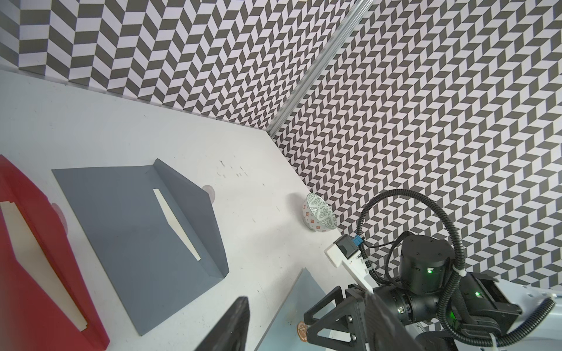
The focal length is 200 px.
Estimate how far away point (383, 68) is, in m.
0.620
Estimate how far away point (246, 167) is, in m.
0.548
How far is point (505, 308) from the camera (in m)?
0.245
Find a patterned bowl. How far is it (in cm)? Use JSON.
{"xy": [317, 223], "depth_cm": 51.4}
